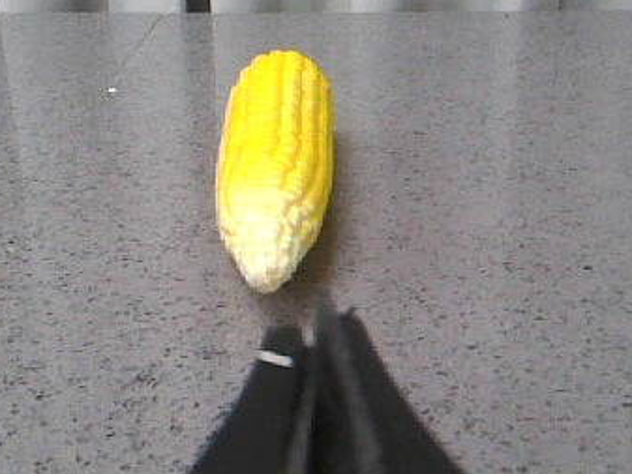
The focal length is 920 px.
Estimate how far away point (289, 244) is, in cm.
30.8
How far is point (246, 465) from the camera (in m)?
0.081
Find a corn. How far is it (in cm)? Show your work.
Position in the image: (276, 141)
Edges: (216, 171), (332, 171)
Size in the image = 332 - 216 = 116 px
Physical size ≈ 4.5 cm
Distance = focal length * physical size / size in the image = 920 * 4.5 / 116 = 35.7 cm
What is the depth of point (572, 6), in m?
0.746
